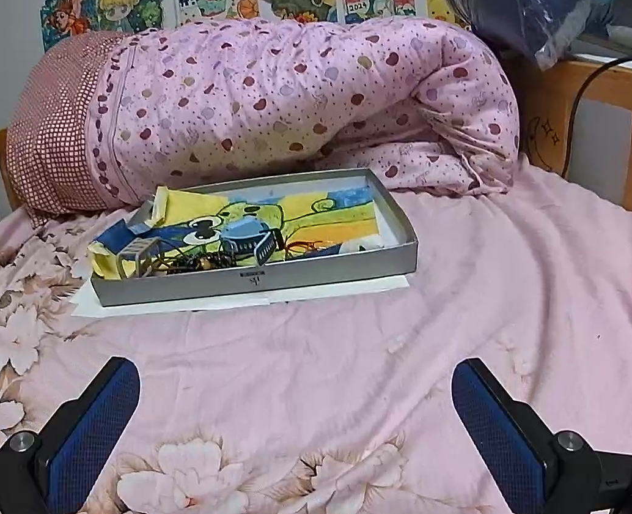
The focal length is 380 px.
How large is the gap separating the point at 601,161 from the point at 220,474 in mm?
569

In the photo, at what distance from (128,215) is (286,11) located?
2.960 feet

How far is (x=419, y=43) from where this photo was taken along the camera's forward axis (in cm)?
44.6

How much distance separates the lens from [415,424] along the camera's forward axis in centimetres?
20.6

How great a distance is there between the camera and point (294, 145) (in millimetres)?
534

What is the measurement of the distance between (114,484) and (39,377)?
147mm

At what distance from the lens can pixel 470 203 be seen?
0.48m

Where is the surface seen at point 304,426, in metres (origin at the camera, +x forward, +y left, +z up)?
(0.226, 0.006, -0.109)

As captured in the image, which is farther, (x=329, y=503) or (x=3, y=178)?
(x=3, y=178)

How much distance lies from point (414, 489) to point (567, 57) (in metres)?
0.59

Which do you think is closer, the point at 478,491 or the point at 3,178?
the point at 478,491

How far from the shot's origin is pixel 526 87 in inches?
21.29

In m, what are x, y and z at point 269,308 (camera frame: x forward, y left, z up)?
(0.348, 0.043, -0.048)

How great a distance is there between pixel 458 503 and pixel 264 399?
5.83 inches

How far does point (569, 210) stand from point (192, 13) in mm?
1212

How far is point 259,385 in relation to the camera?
26.3cm

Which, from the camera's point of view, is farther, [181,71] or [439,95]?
[181,71]

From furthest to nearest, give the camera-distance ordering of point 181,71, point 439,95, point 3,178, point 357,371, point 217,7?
point 217,7
point 3,178
point 181,71
point 439,95
point 357,371

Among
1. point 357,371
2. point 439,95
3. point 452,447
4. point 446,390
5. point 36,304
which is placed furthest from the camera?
point 439,95

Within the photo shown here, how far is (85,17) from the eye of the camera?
939 mm

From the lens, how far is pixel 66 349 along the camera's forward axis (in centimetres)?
29.6

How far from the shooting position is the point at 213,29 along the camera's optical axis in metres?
0.60

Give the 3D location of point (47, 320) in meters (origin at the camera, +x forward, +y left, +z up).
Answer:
(0.332, 0.293, -0.071)
